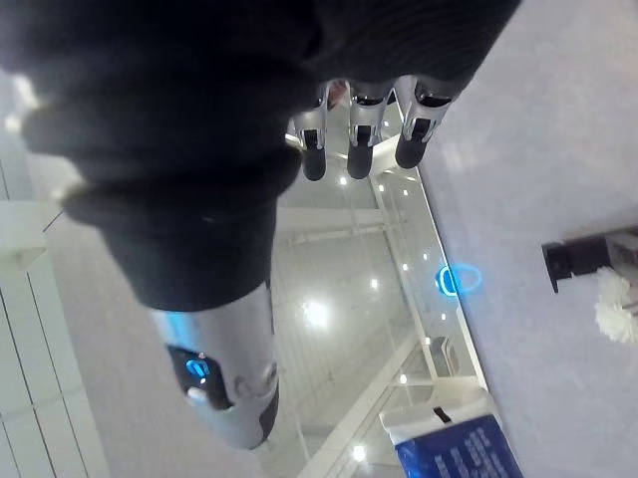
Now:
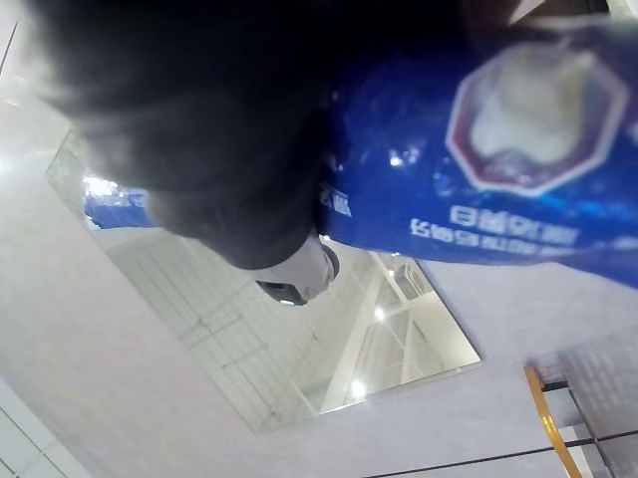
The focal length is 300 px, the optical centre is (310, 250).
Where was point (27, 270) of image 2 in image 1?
hidden
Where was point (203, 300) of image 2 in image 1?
hidden
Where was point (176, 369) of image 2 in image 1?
hidden
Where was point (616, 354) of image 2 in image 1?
out of view
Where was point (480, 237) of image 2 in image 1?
out of view
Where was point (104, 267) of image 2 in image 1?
hidden
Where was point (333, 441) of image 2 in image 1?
out of view
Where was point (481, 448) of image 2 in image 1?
out of view
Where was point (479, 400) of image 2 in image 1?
out of view
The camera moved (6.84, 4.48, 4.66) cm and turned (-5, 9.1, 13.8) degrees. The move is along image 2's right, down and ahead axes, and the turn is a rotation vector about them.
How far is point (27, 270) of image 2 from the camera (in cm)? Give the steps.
Same point in image 1: hidden, so can't triangulate
Depth by eye ≈ 84.0 cm
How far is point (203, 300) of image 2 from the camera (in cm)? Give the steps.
Same point in image 1: hidden, so can't triangulate
Depth by eye ≈ 68.5 cm
